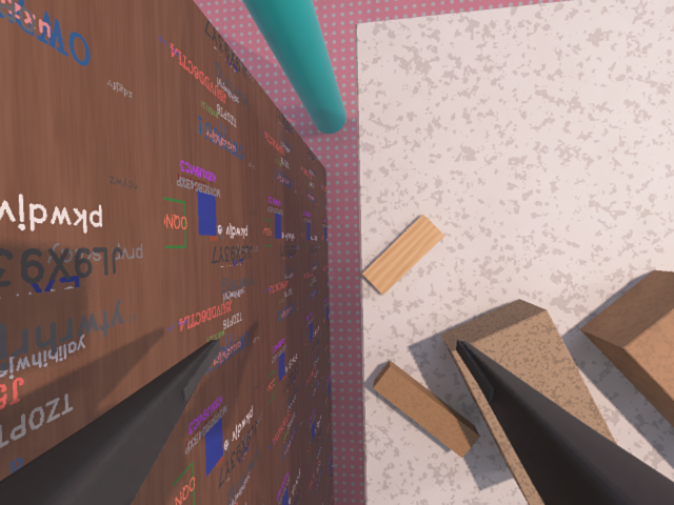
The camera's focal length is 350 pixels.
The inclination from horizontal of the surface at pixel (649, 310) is 90 deg.
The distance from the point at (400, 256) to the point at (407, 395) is 0.118 metres.
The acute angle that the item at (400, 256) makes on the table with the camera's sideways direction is 45 deg.
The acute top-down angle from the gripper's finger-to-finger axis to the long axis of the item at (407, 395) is 36 deg.
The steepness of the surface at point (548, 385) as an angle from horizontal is 0 deg.
